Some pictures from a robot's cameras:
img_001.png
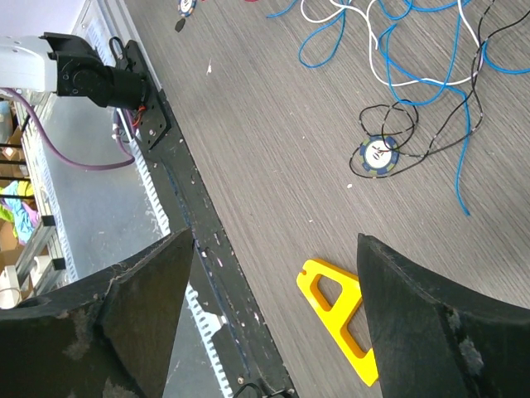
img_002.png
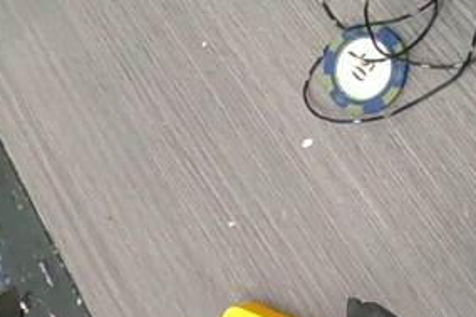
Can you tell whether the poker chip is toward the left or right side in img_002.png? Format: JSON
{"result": "right"}
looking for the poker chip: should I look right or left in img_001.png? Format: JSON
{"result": "right"}
